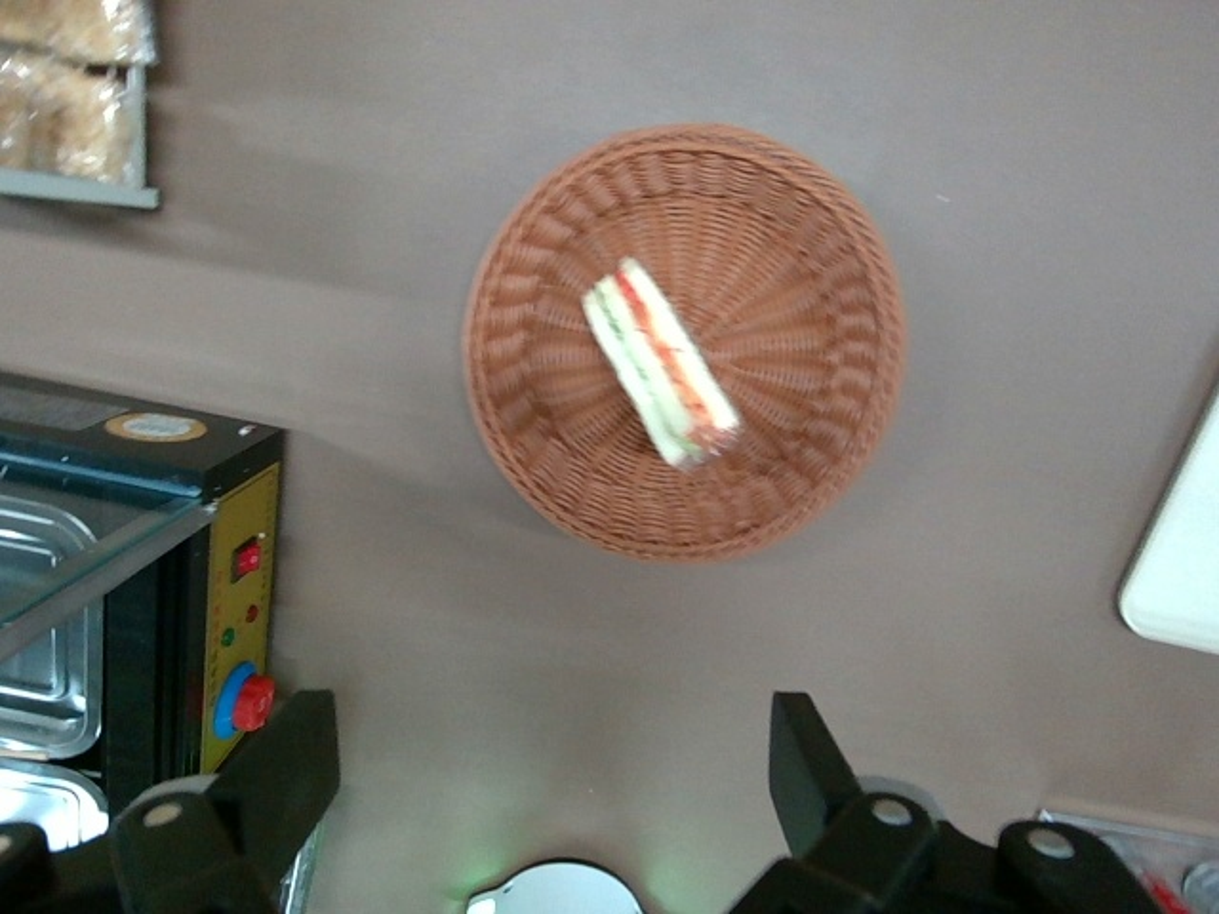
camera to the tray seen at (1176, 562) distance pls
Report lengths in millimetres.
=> 582
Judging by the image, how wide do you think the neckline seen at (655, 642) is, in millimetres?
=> no neckline in view
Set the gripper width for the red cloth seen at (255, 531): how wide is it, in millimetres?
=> red cloth not found
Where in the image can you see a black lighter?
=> not in this picture
